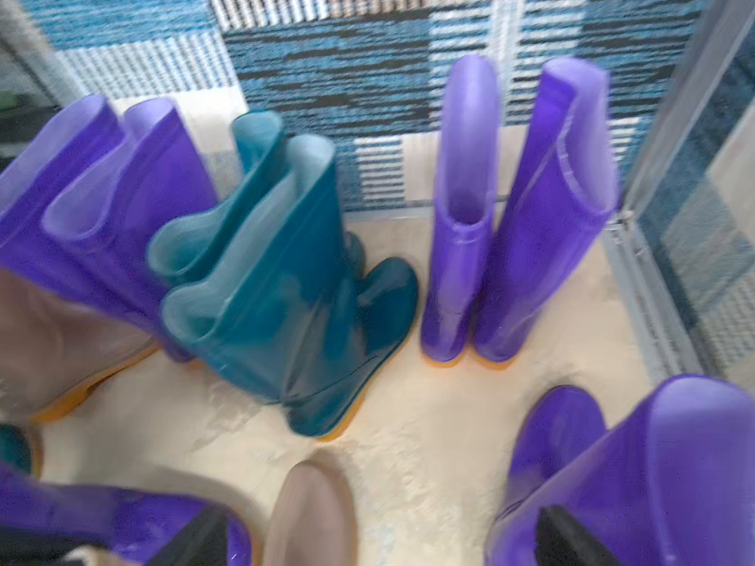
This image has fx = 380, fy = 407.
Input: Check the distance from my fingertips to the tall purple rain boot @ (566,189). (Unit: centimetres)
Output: About 22.3 centimetres.
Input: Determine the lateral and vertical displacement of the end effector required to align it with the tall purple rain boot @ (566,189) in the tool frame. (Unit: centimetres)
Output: 11.4 centimetres right, 4.8 centimetres up.
